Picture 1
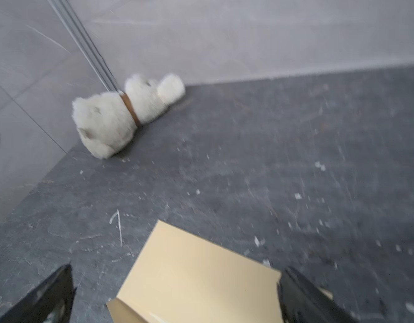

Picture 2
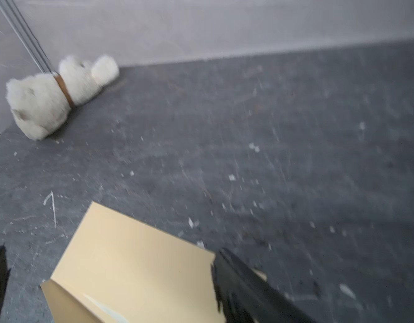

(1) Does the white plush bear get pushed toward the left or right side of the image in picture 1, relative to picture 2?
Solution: Right.
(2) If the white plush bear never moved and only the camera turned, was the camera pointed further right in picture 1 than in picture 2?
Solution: No.
